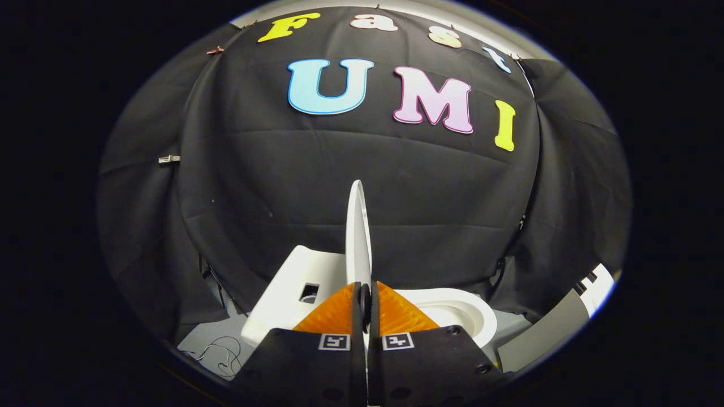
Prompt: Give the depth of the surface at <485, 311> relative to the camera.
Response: Close to 0.451 m.

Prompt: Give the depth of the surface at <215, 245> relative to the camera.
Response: Close to 0.670 m.

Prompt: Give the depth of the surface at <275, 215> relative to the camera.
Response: Close to 0.674 m.

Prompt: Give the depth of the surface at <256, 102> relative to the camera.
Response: Close to 0.494 m.

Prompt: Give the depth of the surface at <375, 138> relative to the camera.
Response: Close to 0.625 m.

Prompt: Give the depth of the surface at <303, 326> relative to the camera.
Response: Close to 0.077 m.

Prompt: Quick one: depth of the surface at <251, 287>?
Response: Around 0.791 m.

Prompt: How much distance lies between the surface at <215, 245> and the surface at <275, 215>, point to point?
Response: Close to 0.419 m.

